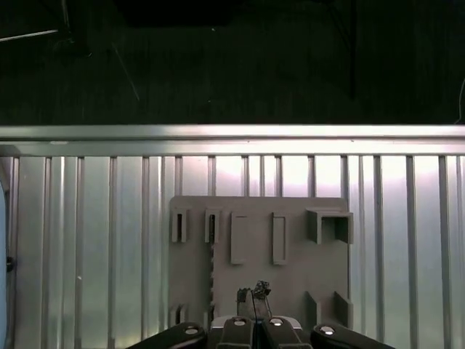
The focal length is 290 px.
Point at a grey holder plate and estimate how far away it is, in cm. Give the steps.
Position in the image: (231, 243)
Edges: (169, 261), (347, 263)
Apparent span = sqrt((347 - 169)^2 + (263 - 261)^2) = 178 px
Actual span ≈ 20.8 cm
Distance = focal length * actual span / apparent span = 290 * 20.8 / 178 = 33.9 cm
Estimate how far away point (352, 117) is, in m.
1.175
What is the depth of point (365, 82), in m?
1.189
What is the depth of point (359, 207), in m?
0.344
